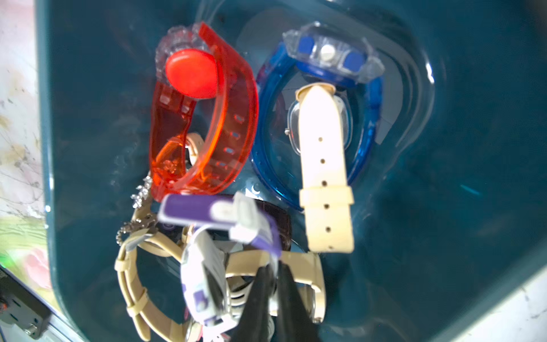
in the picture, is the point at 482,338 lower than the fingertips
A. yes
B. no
A
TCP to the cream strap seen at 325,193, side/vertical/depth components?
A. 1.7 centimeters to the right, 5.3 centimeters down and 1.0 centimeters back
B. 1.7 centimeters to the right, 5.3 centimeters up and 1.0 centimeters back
B
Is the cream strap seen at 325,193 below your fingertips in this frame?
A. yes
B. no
B
